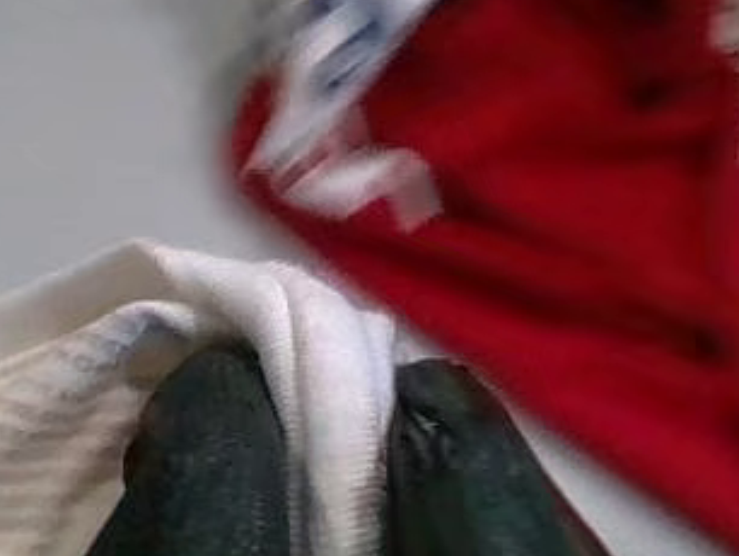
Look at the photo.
the point at (725, 95) depth value: 368mm
the white garment located at (317, 351) depth value: 85mm
the point at (525, 39) depth value: 347mm
the point at (419, 390) depth value: 81mm
the point at (559, 155) depth value: 337mm
